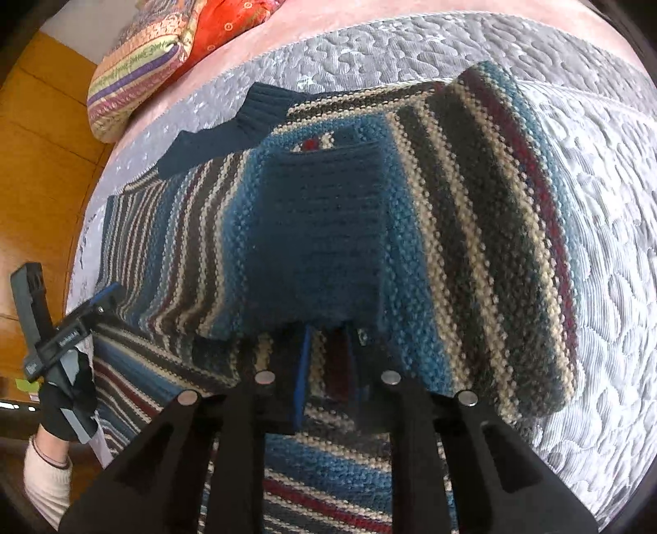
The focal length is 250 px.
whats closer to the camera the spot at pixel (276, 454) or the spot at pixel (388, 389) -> The spot at pixel (388, 389)
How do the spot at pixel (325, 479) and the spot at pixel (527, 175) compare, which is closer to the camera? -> The spot at pixel (527, 175)
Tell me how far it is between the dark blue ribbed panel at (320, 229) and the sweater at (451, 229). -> 2.3 inches
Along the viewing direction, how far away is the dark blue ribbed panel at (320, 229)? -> 4.5 inches
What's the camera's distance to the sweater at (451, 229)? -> 4.0 inches
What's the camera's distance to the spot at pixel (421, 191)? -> 4.4 inches
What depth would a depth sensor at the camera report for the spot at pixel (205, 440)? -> 2.2 inches
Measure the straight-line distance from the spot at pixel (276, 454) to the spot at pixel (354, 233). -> 5.3 inches
